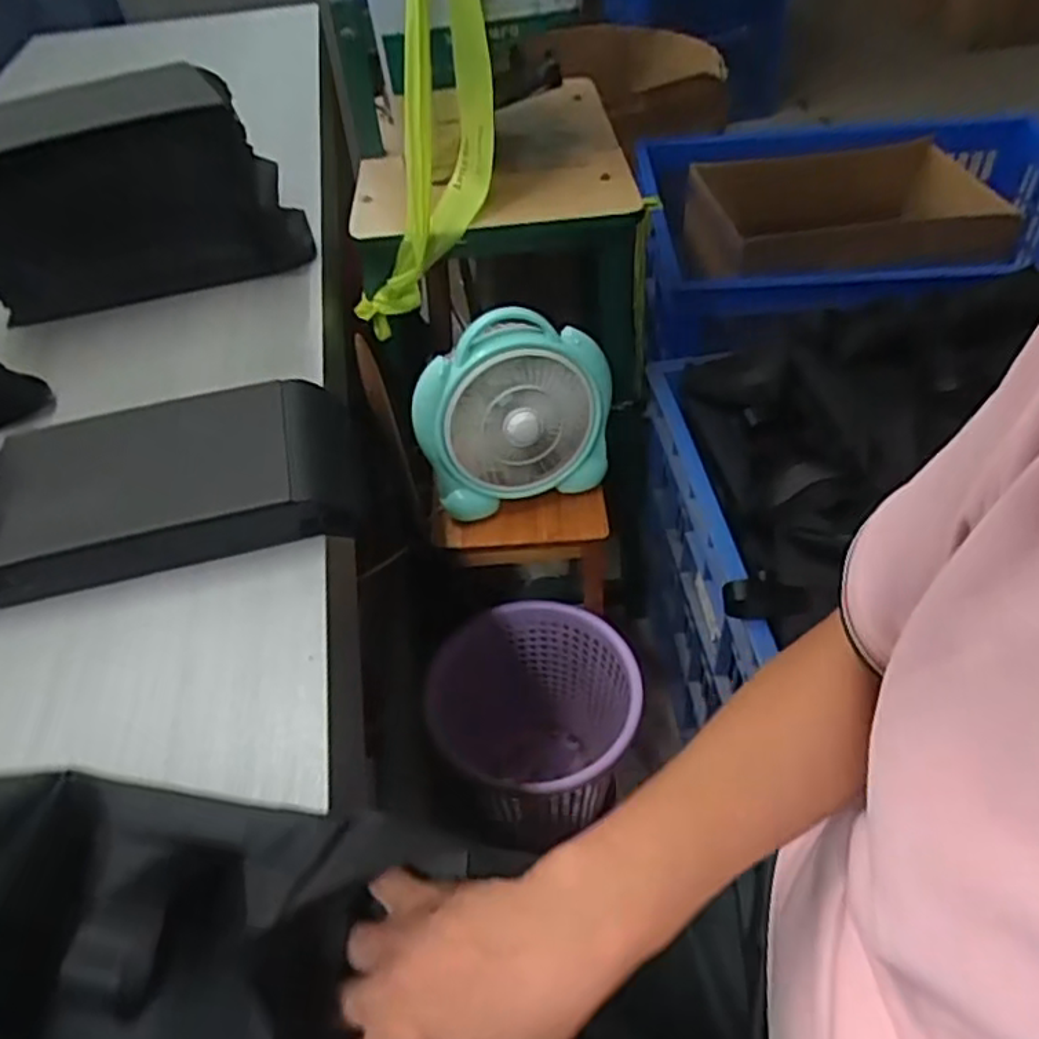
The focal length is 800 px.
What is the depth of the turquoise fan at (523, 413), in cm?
95.5
